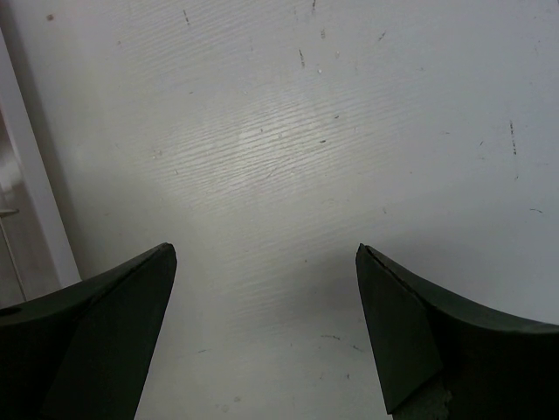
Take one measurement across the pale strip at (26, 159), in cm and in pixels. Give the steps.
Actual size ≈ 2.1 cm
Edges: (17, 162), (40, 155)
Apparent size = √((40 − 17)² + (162 − 155)²) = 24 px
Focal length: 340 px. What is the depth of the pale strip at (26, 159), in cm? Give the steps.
Distance from the camera = focal length × actual size / apparent size = 340 × 2.1 / 24 = 29.8 cm
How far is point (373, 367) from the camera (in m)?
0.283
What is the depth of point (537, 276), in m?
0.260
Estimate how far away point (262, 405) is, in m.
0.299
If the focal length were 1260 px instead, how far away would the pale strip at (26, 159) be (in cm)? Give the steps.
Distance from the camera = focal length × actual size / apparent size = 1260 × 2.1 / 24 = 110.2 cm
